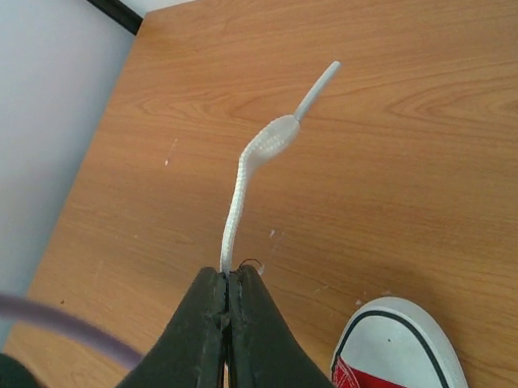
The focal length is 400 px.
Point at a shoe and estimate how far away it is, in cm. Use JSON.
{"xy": [392, 347], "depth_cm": 26.0}
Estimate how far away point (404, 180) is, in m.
0.342
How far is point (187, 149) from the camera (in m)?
0.536
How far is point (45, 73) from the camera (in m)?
0.697
